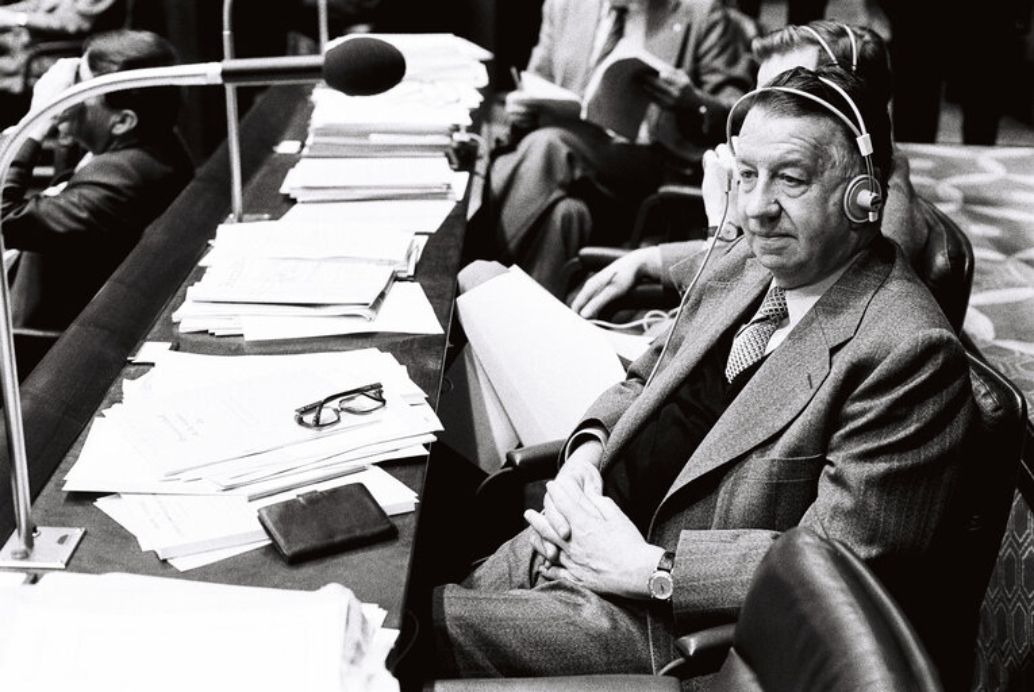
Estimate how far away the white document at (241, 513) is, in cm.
147.1
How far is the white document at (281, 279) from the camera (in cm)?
216.2
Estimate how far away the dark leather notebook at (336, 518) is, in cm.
144.9
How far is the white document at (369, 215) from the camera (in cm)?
262.5
